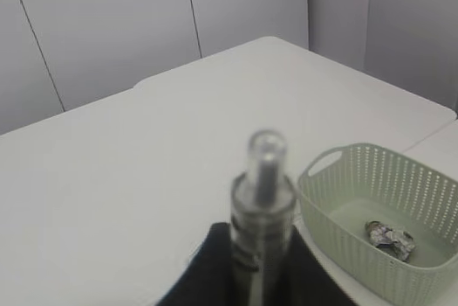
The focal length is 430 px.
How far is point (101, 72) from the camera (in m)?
1.101
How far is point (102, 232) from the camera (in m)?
0.651
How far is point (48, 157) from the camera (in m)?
0.830
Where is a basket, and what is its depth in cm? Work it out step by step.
Pixel: (373, 183)
Opposite edges: (352, 275), (419, 163)
Apparent size = √((419 − 352)² + (275 − 163)²) = 131 px
True size ≈ 17.1 cm
Depth = focal length × true size ÷ apparent size = 430 × 17.1 ÷ 131 = 56.1 cm
